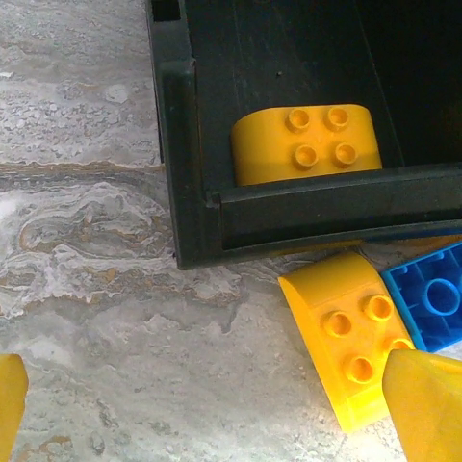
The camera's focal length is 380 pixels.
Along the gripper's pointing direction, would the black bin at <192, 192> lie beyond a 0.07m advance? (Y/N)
N.
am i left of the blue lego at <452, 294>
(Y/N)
Y.
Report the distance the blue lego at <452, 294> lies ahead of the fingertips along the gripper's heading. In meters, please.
0.047
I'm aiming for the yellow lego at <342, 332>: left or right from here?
right
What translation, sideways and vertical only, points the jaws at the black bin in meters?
left 0.003 and up 0.033
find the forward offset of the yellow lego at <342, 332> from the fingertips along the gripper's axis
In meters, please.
0.036
